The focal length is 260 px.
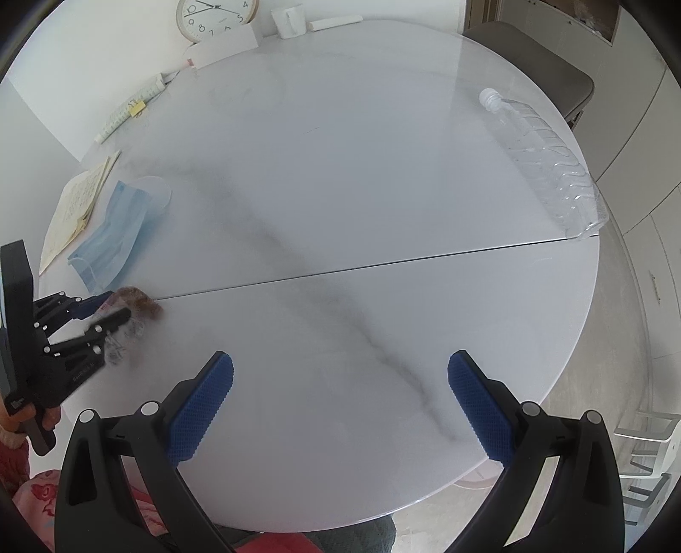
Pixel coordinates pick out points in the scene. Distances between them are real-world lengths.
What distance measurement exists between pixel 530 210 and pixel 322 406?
278mm

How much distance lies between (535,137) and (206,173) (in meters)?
0.393

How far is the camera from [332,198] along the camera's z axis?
0.245 meters

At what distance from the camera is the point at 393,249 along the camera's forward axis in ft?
0.723

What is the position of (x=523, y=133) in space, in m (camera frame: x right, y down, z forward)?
(0.211, -0.168, 0.210)

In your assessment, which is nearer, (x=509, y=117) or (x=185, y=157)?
(x=509, y=117)

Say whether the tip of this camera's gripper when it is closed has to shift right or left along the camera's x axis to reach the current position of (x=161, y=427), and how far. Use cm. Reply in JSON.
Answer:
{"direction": "left", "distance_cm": 5.4}

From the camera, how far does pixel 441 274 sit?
0.681 feet

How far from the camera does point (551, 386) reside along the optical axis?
16.1 cm

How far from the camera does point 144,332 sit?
0.222 m

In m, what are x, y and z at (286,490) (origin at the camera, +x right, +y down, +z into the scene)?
(-0.044, 0.172, 0.161)

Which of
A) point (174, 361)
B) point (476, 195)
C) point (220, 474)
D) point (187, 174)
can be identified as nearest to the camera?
point (220, 474)

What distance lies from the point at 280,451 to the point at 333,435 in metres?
0.047

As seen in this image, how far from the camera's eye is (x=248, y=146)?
0.290 meters

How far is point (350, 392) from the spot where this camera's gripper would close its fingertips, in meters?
0.074

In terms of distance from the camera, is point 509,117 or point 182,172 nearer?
point 509,117

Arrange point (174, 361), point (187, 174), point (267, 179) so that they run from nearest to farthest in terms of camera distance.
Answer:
point (174, 361) → point (267, 179) → point (187, 174)

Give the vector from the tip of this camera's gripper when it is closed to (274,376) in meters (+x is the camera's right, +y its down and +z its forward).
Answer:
(-0.053, 0.041, 0.066)

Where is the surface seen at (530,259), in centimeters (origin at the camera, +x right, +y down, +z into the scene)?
(18.0, -1.9, 20.1)

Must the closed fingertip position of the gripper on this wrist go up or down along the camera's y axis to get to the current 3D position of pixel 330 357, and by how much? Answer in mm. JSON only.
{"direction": "down", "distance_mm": 23}

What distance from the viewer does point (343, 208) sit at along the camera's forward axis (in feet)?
0.785

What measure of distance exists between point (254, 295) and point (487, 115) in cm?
37.9

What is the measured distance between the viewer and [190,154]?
1.008 feet

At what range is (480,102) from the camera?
284 millimetres

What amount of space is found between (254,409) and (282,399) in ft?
0.087

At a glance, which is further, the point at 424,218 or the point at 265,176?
the point at 265,176

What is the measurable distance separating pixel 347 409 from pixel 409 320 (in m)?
0.084
